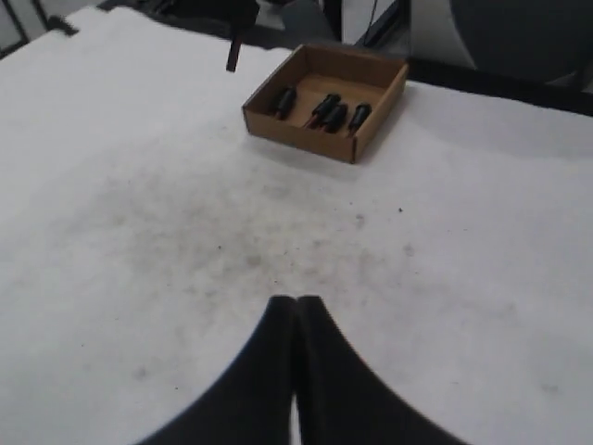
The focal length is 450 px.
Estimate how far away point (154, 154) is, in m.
0.609
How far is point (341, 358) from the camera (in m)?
0.085
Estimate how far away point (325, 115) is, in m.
0.597
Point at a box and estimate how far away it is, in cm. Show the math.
Pixel: (363, 76)
Opposite edges: (267, 79), (387, 114)
Span in the image = √((387 − 267)² + (114 − 79)²) = 125 px
Physical span ≈ 17.0 cm
Distance = focal length × physical span ÷ span in the image = 450 × 17.0 ÷ 125 = 61.2 cm
